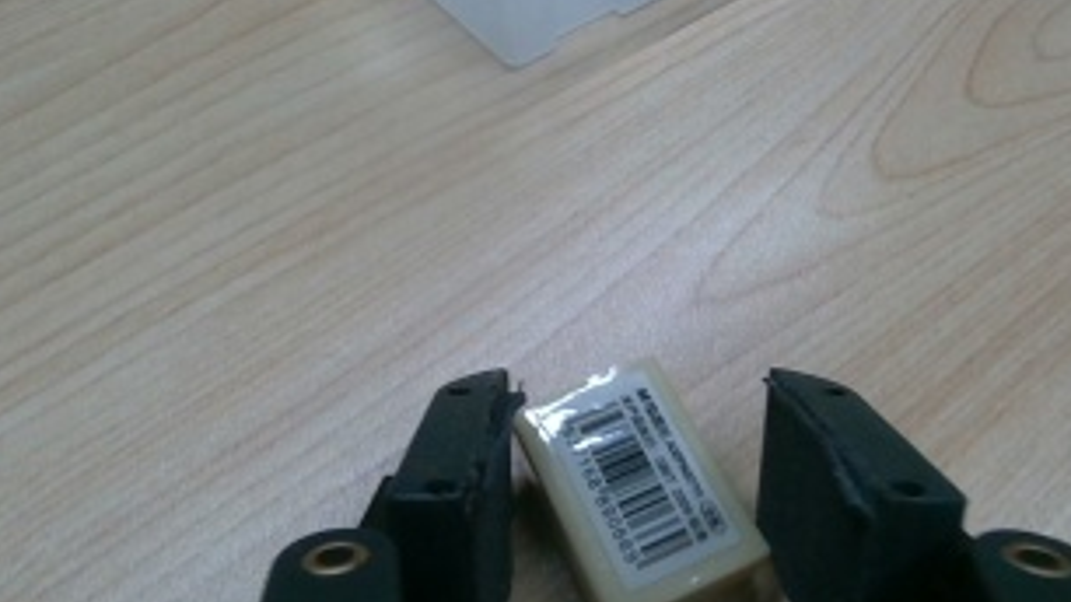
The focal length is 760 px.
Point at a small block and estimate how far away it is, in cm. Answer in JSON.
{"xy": [645, 495], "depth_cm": 9.5}
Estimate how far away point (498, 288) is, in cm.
12.9
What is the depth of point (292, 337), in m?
0.125
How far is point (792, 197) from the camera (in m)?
0.138
